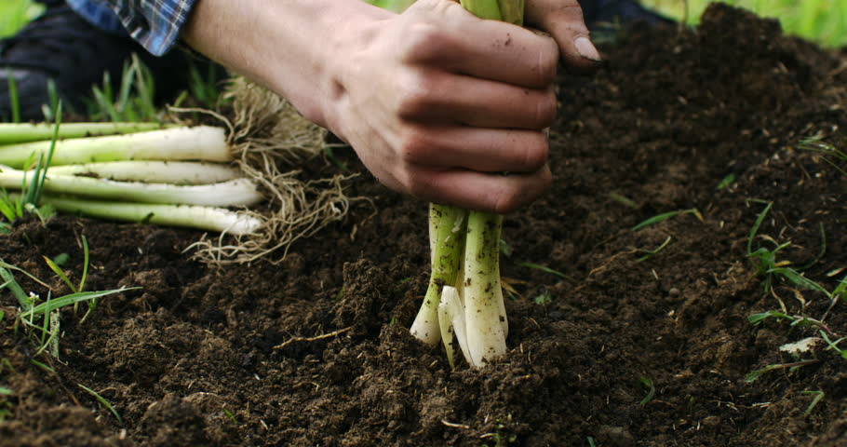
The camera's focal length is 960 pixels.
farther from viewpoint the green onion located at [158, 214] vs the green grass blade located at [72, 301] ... green onion
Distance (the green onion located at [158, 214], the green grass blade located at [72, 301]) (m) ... 0.110
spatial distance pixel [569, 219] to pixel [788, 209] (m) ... 0.108
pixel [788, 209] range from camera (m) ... 0.472
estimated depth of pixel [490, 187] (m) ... 0.355
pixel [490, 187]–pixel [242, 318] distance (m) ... 0.151
